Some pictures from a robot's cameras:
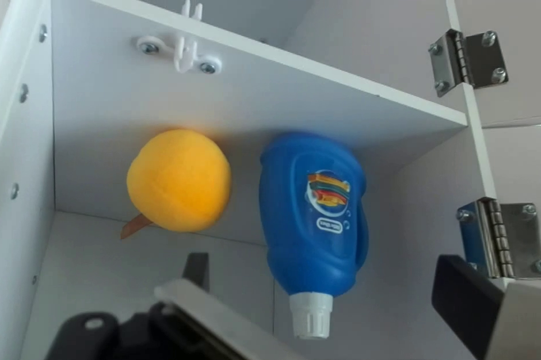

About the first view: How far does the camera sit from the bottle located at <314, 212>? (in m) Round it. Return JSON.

{"value_m": 0.24}

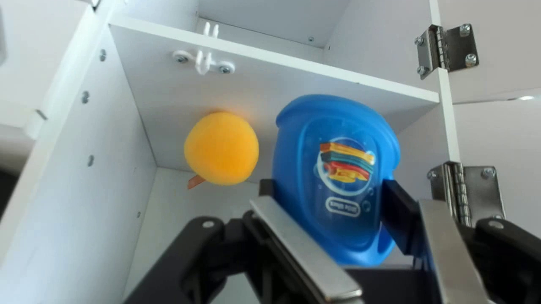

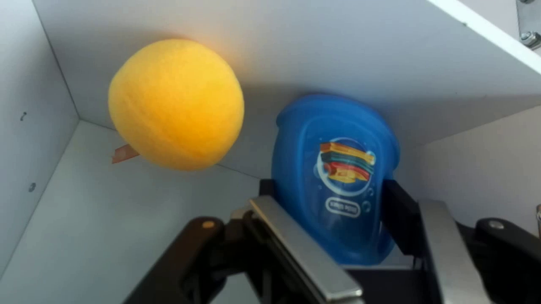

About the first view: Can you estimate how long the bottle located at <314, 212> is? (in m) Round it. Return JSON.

{"value_m": 0.12}

